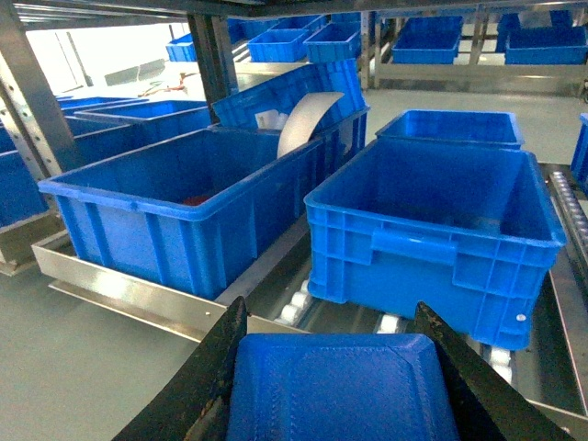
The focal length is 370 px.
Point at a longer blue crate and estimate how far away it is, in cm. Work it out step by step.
Location: (305, 388)
Endpoints: (233, 387), (445, 387)
Size in pixels = 445 - 233 = 212 px
Real size: about 3.9 cm
Distance = focal length * real size / size in pixels = 370 * 3.9 / 212 = 6.8 cm
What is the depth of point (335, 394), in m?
0.069
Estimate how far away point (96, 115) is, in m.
1.209
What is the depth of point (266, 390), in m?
0.073
